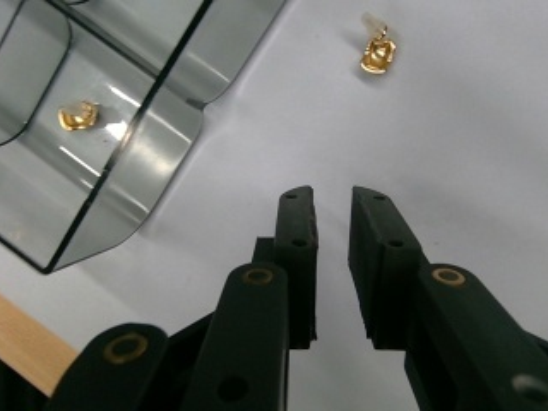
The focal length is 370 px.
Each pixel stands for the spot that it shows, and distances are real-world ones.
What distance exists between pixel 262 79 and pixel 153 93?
0.160 ft

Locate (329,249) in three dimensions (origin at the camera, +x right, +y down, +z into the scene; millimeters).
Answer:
(21, 16, 135)

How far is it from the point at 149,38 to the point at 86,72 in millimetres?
28

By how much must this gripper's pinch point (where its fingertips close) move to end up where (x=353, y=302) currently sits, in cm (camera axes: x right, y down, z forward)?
(1.2, 2.9, 2.4)

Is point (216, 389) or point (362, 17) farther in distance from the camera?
point (362, 17)

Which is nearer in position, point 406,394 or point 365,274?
point 365,274

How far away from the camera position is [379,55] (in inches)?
4.77

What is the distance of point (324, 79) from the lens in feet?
0.42

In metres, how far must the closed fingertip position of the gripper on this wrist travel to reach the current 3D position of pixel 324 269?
0.03

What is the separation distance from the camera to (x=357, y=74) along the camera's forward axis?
0.13m

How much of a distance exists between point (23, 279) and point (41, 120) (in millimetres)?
66

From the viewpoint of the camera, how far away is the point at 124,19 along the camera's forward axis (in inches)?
5.47

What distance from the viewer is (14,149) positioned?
15.4 centimetres

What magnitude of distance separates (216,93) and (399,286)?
9.6cm

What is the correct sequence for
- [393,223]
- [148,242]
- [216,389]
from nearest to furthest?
[216,389] < [393,223] < [148,242]

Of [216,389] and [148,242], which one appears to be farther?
[148,242]

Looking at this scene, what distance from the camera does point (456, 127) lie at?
0.12 m

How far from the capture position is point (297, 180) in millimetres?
134

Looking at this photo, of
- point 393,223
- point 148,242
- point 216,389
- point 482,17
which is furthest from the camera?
point 148,242

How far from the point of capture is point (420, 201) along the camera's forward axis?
0.416ft

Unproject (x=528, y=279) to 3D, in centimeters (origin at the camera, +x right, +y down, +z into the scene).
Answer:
(8.9, 2.6, 12.3)

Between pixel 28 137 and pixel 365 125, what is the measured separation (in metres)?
0.13

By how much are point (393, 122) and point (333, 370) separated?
95 mm

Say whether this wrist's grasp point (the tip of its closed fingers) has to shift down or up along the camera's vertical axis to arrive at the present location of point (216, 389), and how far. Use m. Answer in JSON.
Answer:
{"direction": "down", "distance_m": 0.016}

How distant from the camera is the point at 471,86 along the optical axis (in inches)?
4.70

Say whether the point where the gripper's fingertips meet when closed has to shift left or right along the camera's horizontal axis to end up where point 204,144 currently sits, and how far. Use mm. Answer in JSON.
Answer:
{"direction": "left", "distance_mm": 42}

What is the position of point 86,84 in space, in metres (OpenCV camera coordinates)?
(-0.070, -0.045, 0.145)
